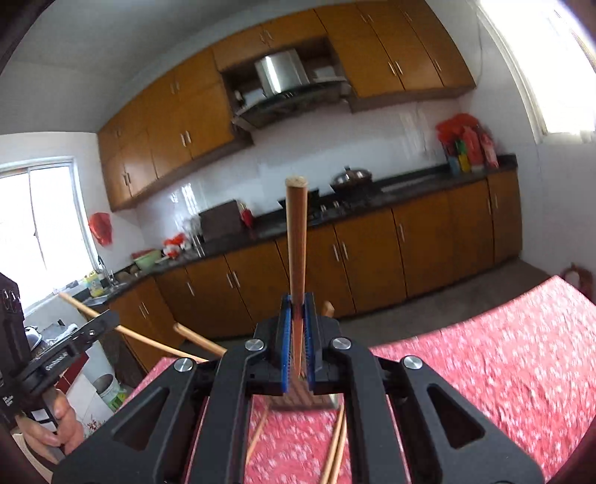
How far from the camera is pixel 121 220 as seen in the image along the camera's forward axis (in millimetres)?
1977

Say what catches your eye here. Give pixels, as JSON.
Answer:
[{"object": "table", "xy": [502, 354]}]

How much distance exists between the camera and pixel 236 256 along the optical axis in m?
1.511

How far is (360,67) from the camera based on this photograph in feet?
4.123

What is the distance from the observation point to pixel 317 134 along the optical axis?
5.818 feet

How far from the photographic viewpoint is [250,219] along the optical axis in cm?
194.8

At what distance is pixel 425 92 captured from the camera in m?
1.305

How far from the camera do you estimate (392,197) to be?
1356 mm

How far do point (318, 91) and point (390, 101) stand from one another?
630 millimetres

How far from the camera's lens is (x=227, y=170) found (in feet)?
6.408

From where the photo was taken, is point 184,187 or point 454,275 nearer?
point 454,275

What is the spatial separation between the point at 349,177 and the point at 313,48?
117.4 cm

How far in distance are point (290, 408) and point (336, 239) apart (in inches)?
44.97

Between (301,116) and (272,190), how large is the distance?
2.298 ft

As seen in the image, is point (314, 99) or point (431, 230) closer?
point (431, 230)

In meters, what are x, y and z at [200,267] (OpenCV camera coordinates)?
(-0.705, 0.184, 1.572)

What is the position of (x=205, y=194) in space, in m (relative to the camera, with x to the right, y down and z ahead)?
(-0.877, -0.448, 2.039)

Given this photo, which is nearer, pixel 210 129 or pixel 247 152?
pixel 210 129
